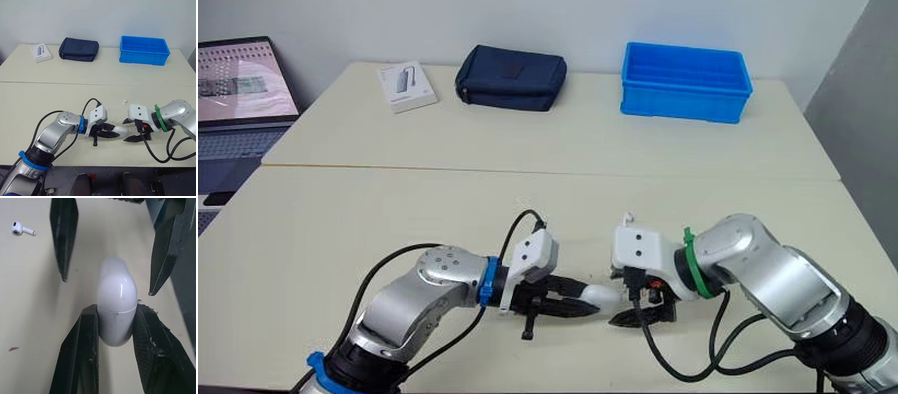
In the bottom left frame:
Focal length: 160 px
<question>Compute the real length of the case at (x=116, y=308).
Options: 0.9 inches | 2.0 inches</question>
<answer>2.0 inches</answer>
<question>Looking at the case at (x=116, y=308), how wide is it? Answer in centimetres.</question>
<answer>1.9 centimetres.</answer>
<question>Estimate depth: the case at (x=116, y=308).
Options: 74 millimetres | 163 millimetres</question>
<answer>74 millimetres</answer>
